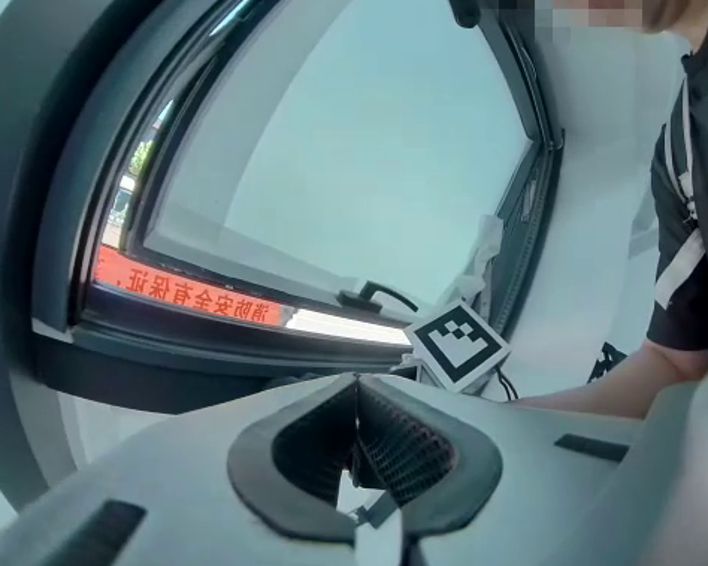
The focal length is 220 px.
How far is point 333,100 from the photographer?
283 millimetres

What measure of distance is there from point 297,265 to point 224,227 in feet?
0.448

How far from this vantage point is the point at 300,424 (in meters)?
0.070

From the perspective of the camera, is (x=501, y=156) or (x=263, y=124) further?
(x=501, y=156)

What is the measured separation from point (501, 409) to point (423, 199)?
47.7 centimetres

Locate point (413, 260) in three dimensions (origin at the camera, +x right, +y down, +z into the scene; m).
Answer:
(0.145, -0.054, 0.542)

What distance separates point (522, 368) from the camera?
0.560m

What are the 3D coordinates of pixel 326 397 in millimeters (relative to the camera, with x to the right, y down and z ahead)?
(-11, 46, 85)

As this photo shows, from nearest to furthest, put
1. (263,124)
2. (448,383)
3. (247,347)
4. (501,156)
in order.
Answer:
(448,383) → (247,347) → (263,124) → (501,156)

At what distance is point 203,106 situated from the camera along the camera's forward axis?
19.0 centimetres

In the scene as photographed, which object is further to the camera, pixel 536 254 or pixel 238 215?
pixel 536 254

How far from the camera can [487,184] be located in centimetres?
57.8

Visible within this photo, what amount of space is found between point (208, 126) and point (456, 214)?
57.0cm

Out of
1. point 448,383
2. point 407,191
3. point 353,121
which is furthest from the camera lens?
point 407,191

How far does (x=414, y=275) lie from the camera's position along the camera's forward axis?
0.571 metres

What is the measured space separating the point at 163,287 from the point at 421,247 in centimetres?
51.8

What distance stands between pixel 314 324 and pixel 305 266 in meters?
0.109

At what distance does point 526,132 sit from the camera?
575mm

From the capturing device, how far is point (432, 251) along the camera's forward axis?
0.567 m

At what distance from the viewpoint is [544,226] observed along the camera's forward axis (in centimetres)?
58.2

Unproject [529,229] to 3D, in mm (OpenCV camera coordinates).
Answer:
(551, -160, 591)

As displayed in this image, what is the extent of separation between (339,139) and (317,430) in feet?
1.230
